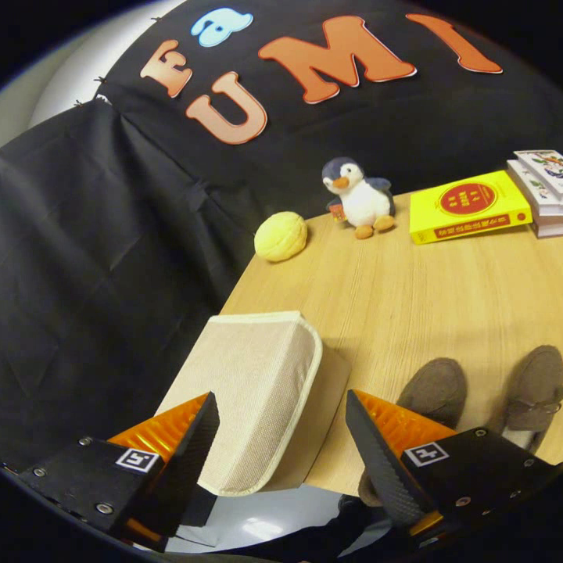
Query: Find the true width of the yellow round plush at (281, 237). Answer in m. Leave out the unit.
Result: 0.171
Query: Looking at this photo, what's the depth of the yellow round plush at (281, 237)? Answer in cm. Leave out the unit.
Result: 69.2
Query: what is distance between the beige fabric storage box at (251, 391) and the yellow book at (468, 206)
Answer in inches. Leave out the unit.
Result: 21.3
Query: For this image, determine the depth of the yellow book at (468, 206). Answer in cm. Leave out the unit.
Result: 38.9
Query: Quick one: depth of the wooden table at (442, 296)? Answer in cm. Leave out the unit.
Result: 37.9
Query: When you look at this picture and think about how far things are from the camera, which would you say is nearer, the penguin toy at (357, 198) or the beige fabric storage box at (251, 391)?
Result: beige fabric storage box
